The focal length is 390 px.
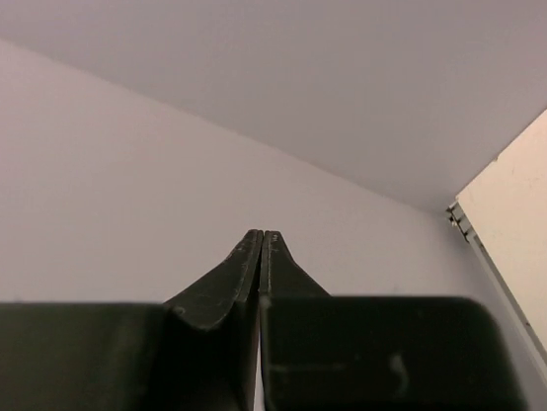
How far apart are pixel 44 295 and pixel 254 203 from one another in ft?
0.803

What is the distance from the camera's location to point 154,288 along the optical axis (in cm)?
33.1

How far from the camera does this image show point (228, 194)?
459mm

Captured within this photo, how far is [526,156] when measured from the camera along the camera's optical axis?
552 mm

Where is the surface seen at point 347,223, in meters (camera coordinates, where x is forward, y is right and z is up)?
(0.531, 0.101, -0.025)

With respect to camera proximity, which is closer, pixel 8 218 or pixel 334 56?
pixel 8 218

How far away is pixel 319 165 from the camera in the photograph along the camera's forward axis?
23.93 inches

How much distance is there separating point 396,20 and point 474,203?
1.044ft

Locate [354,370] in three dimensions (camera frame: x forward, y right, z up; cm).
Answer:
(3.1, 0.7, -1.3)

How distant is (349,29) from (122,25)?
0.914 feet

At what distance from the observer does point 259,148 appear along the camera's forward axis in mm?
558

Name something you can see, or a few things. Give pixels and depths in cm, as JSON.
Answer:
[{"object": "wall", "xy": [261, 189], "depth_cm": 49.5}]

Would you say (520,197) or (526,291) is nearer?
(526,291)

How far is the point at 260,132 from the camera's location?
22.40 inches

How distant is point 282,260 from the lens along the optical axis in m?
0.110

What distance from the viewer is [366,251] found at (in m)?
0.508

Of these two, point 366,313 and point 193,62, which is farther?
point 193,62

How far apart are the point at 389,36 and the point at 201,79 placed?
0.817 feet
